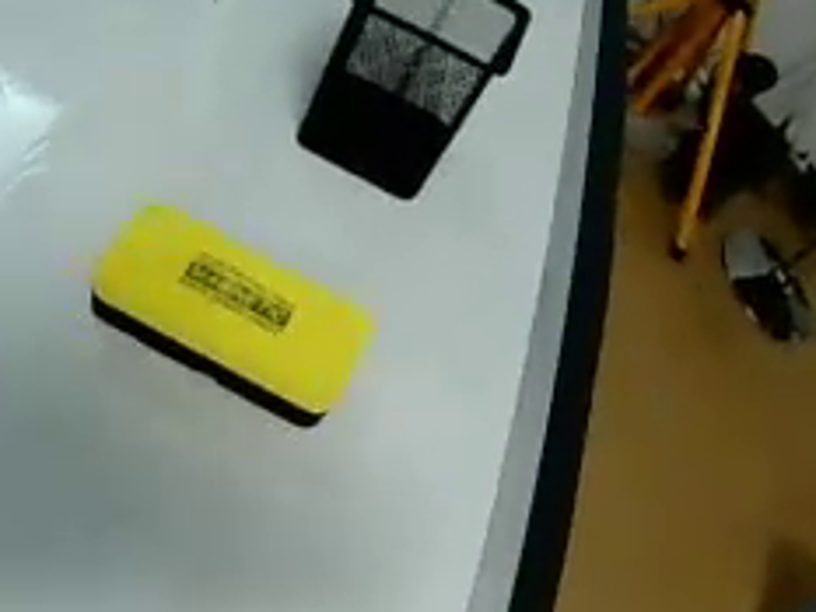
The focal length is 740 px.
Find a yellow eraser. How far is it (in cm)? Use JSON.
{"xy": [278, 337], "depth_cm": 28.6}
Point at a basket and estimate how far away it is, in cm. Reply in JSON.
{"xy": [425, 40], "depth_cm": 29.2}
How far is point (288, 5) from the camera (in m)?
0.425
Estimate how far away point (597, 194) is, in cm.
44.1
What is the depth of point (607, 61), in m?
0.531
